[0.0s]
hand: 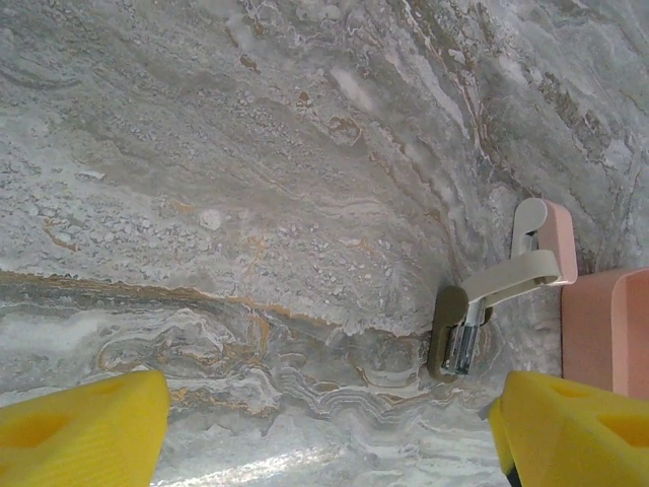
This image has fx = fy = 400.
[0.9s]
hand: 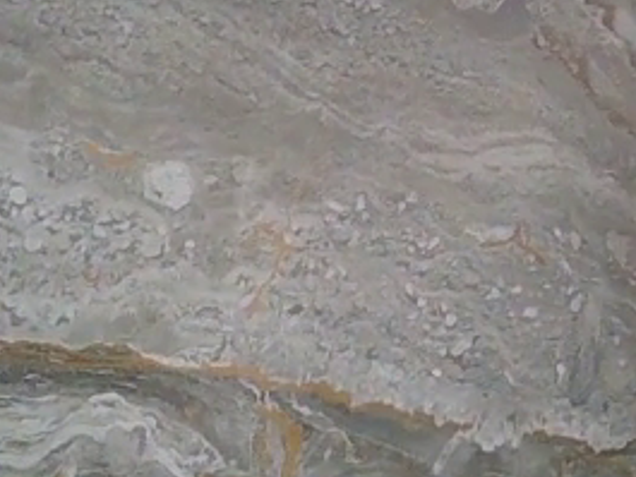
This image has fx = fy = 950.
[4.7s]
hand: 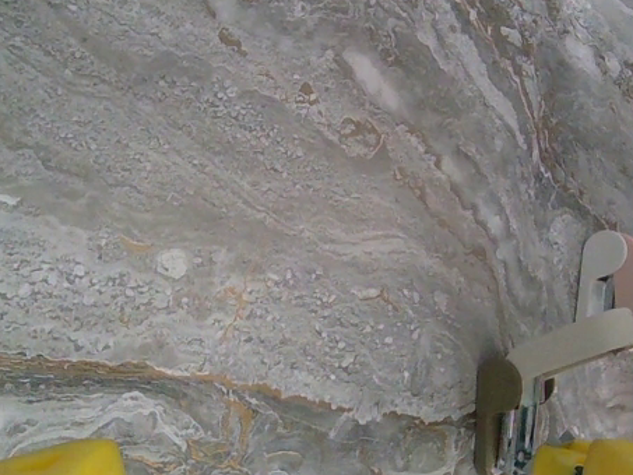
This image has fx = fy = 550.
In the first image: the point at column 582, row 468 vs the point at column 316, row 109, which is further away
The point at column 316, row 109.
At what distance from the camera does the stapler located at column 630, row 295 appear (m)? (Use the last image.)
About 0.284 m.
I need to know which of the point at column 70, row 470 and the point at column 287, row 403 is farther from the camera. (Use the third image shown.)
The point at column 287, row 403.
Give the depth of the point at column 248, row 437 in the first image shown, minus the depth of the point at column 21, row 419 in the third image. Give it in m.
0.041 m.
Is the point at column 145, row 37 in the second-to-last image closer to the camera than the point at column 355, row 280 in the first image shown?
Yes.
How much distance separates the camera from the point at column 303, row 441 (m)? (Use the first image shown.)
About 0.223 m.
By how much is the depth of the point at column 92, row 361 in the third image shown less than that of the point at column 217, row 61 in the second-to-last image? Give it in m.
0.032 m.
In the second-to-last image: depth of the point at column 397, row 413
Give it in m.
About 0.229 m.
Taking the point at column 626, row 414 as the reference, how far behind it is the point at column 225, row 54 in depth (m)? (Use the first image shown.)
About 0.129 m.
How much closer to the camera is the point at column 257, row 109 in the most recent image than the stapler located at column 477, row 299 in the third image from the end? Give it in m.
0.041 m.
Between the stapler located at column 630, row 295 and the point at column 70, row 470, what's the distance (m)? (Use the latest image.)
About 0.290 m.
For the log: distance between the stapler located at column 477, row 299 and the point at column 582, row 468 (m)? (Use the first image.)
About 0.191 m.
